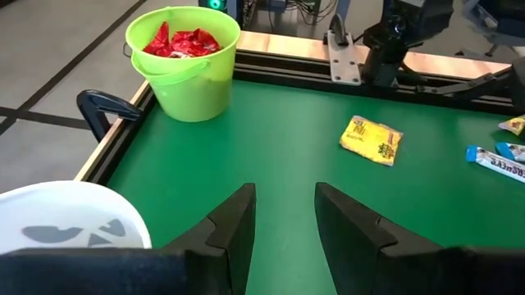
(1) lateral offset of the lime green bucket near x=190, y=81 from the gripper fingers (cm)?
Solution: My estimate is 10.3 cm left.
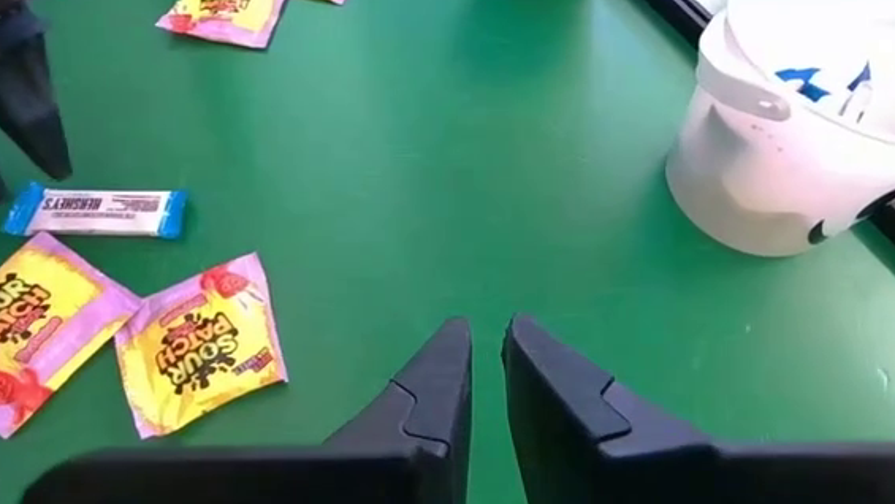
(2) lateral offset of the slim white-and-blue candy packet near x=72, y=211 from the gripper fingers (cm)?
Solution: My estimate is 22.5 cm left.
